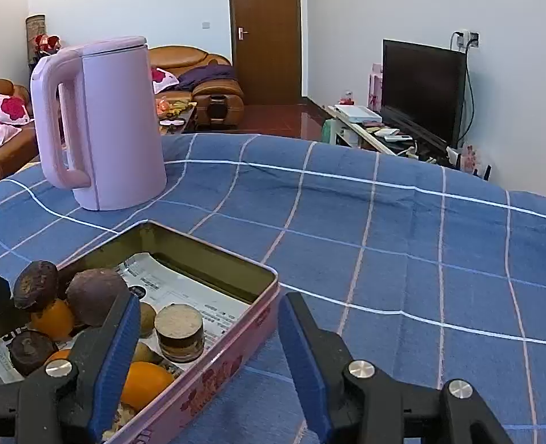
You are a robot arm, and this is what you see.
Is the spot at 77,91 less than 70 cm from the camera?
yes

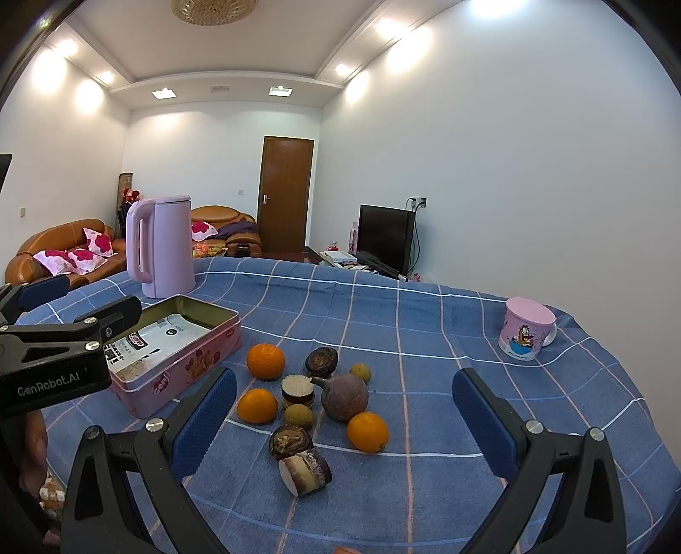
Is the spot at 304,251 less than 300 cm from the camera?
no

